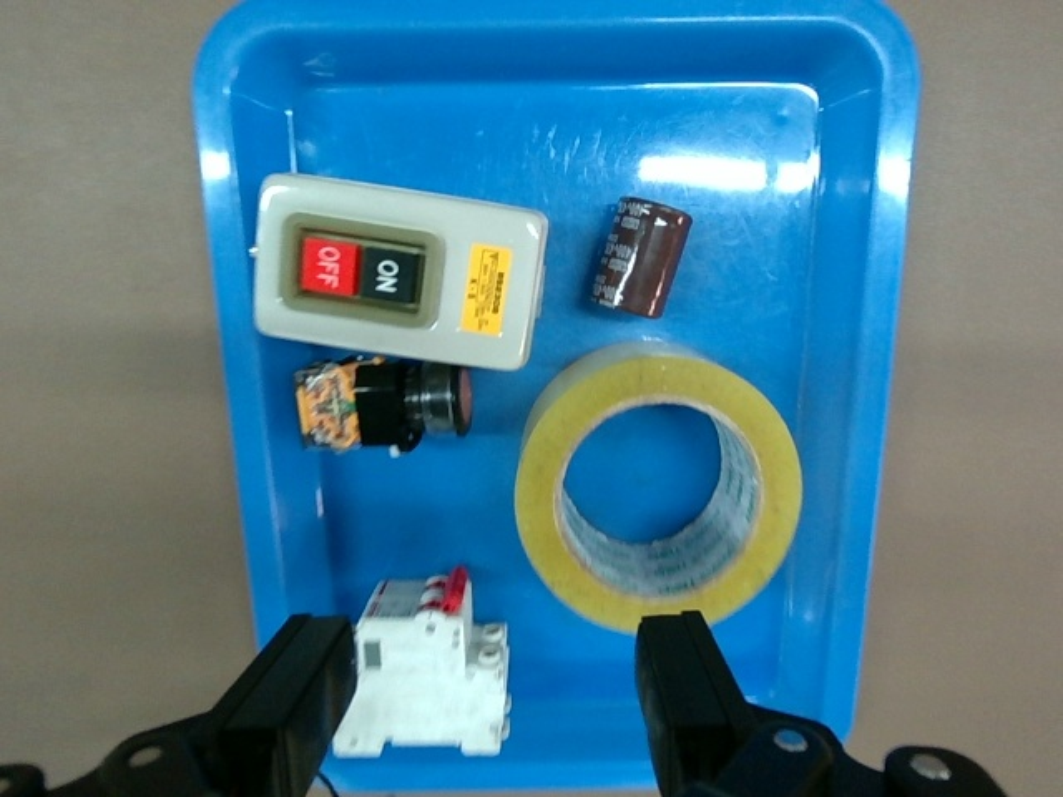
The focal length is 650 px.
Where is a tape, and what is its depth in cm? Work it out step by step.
Pixel: (710, 568)
Edges: (633, 630), (684, 351)
Size in the image = sqrt((684 - 633)^2 + (630 - 351)^2) = 284 px
True size: about 11.5 cm
Depth = focal length * true size / size in the image = 650 * 11.5 / 284 = 26.3 cm
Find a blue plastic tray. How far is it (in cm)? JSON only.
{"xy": [761, 117], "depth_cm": 25.7}
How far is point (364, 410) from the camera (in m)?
0.255
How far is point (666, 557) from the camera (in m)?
0.285
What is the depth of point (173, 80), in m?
0.256
